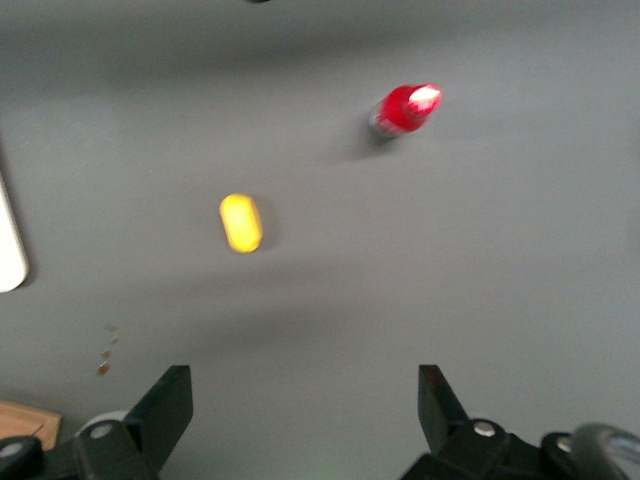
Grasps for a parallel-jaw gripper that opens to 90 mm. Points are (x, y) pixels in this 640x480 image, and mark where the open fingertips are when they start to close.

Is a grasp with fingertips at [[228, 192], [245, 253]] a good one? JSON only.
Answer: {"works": true}

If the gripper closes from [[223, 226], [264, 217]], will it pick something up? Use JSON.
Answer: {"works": true}

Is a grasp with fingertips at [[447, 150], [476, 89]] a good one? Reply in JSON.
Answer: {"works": false, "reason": "misses"}

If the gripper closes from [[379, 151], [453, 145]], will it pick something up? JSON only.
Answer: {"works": false, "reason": "misses"}

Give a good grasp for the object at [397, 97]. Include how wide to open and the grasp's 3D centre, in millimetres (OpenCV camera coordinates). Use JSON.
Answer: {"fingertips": [[400, 82], [423, 129]], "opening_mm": 51, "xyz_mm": [87, -134, 383]}

